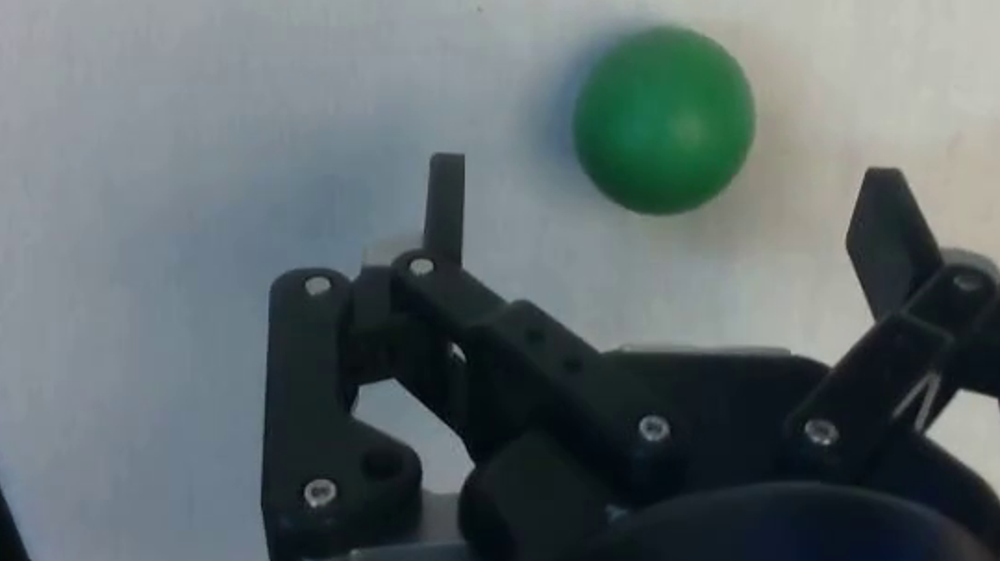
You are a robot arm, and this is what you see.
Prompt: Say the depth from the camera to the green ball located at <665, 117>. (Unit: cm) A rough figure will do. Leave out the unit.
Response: 25

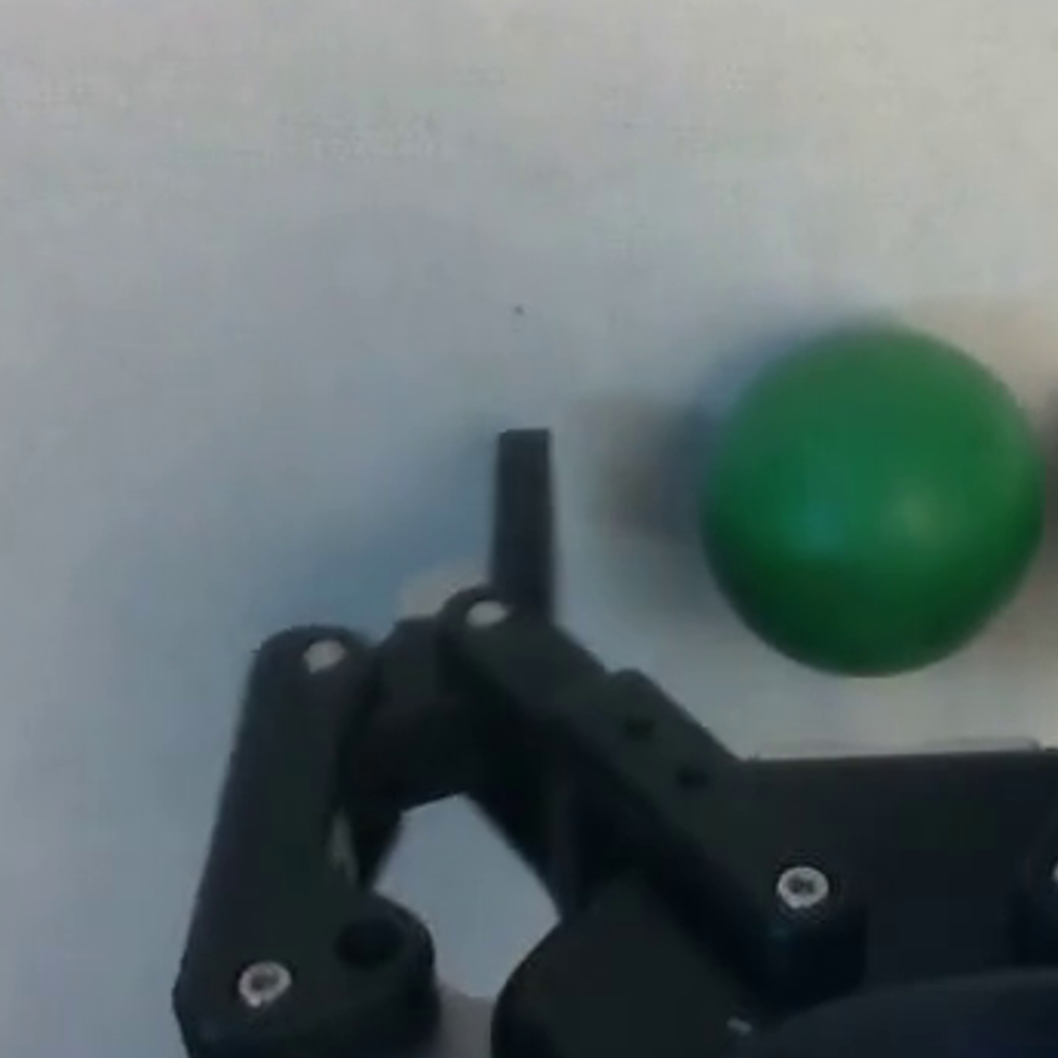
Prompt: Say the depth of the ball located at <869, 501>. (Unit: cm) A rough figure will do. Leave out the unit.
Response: 22

